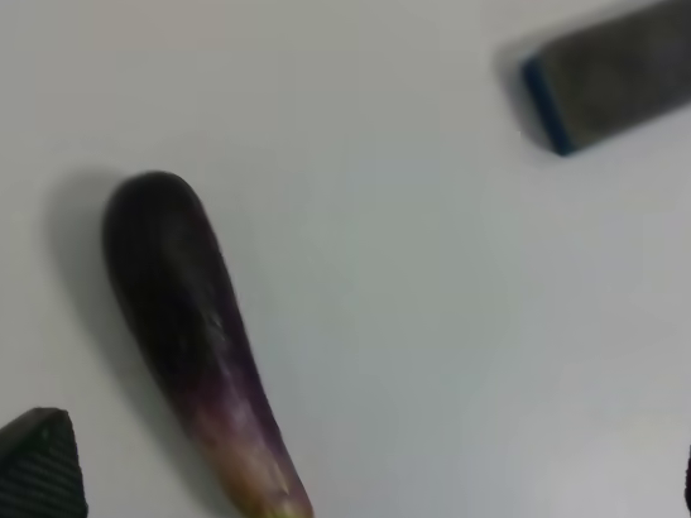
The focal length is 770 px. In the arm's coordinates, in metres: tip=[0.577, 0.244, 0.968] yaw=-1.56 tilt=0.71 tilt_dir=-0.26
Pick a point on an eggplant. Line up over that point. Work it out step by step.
Eggplant: pixel (197, 346)
Where the gripper would land: (268, 474)
Error right in the image ≈ -0.028 m
Error up in the image ≈ 0.046 m
Image right, in the arm's axes = (cos(yaw), sin(yaw)) = (cos(-1.56), sin(-1.56)) = (0.011, -1.000)
Image up, in the arm's axes = (-sin(yaw), cos(yaw)) = (1.000, 0.011)
Move = error right * image right + error up * image up = -0.028 * (0.011, -1.000) + 0.046 * (1.000, 0.011) = (0.046, 0.029) m
Goal = tip + move = (0.577, 0.244) + (0.046, 0.029) = (0.623, 0.273) m
Length of the move = sqrt(0.046^2 + 0.029^2) = 0.054 m
Already lined up (within 0.02 m)? 0.054 >= 0.02, so no
